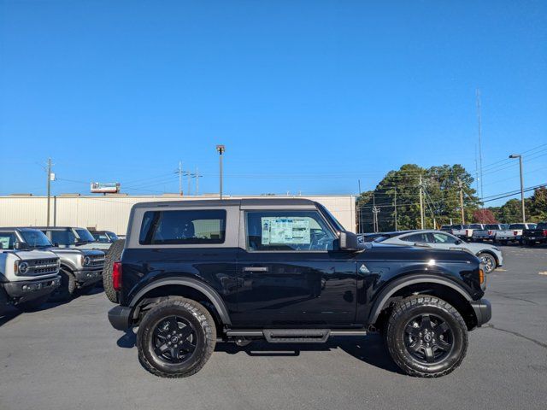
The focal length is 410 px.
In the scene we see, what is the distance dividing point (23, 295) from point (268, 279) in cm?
542

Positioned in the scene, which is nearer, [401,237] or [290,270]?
[290,270]

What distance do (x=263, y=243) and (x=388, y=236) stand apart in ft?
32.3

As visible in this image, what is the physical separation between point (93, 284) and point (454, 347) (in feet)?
31.3

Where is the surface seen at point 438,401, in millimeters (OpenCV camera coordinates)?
(1608, 1926, 3982)

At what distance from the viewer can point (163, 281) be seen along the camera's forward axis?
480 cm

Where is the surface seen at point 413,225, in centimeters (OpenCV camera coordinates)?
(2555, 383, 7450)

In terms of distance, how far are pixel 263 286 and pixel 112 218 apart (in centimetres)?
4798

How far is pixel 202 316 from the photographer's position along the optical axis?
4.75 metres

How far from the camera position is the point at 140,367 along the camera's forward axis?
5074mm

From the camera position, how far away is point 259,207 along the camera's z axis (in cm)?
508

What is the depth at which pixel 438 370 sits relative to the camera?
4594mm

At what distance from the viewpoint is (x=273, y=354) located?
5527mm

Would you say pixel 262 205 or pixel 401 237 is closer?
pixel 262 205

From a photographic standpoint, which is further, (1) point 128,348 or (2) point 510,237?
(2) point 510,237

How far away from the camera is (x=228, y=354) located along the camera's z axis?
556 cm

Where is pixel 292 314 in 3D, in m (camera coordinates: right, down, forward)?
(0.22, 1.28, 4.74)

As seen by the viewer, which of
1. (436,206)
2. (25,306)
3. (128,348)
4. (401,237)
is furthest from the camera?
(436,206)

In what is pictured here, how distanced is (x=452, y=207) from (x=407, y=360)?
7622cm

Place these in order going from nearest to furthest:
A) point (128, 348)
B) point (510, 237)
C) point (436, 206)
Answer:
point (128, 348) < point (510, 237) < point (436, 206)

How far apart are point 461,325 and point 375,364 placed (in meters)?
1.16

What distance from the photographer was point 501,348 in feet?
18.5

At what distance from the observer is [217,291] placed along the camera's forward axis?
4793 mm
